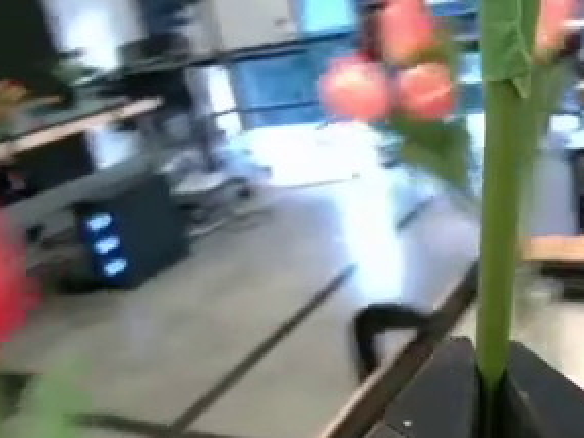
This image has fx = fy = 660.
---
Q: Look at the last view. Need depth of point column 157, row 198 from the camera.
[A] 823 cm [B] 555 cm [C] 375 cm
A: C
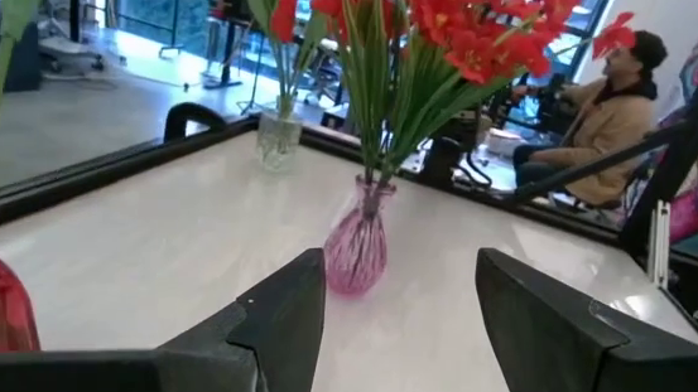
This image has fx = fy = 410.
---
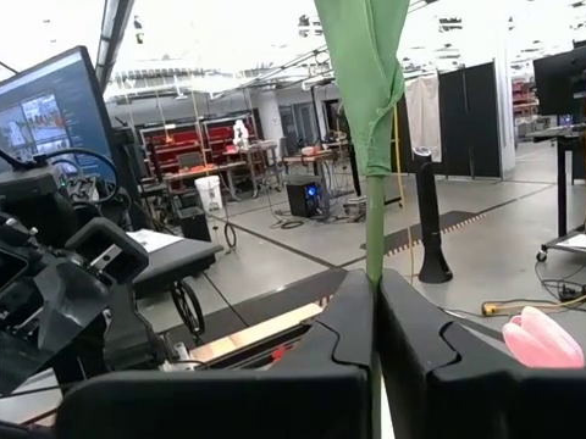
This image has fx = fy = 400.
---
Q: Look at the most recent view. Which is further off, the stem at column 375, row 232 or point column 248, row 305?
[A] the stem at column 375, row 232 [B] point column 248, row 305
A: B
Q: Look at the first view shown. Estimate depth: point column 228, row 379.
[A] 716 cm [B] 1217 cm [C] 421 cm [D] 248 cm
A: D
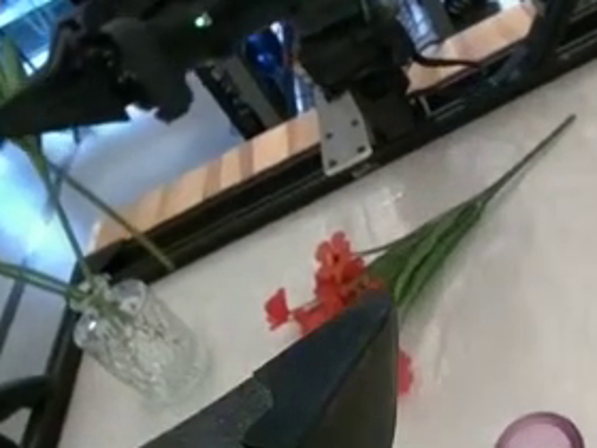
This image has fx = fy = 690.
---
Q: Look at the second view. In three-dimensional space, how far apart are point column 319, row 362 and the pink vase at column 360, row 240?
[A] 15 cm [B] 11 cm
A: B
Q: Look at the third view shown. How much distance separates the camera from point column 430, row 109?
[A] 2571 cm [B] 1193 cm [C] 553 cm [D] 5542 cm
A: C
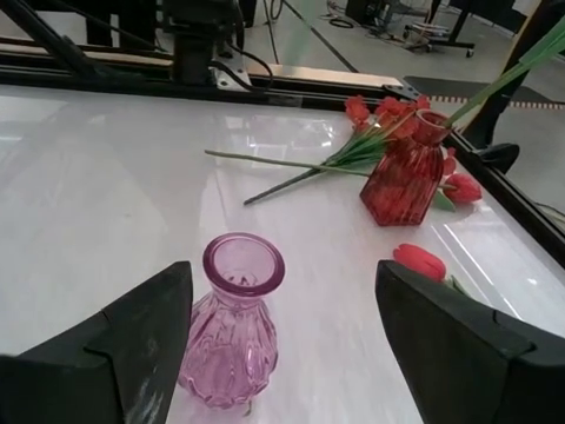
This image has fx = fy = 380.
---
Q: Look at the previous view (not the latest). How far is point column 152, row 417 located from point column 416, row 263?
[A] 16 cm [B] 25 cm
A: B
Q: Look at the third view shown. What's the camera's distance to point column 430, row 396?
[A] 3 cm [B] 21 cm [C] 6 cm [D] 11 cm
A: C
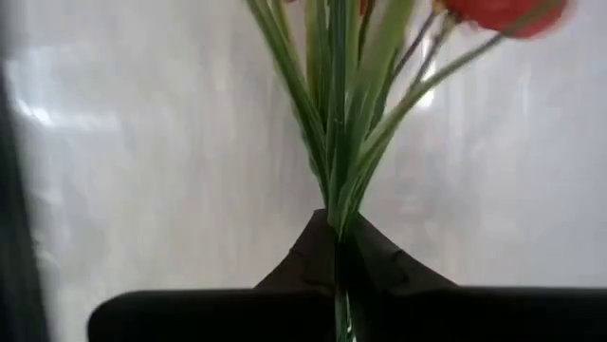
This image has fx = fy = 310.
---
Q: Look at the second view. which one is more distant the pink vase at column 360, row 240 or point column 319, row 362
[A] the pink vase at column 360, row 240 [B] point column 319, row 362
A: A
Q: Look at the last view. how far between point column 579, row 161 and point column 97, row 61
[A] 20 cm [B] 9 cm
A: A
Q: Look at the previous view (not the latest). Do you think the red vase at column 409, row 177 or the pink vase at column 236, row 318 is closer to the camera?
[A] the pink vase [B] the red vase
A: A
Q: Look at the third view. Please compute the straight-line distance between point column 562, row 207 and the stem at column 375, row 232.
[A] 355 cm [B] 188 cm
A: A
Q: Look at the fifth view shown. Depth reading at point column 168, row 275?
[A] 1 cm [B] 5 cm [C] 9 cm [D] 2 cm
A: C
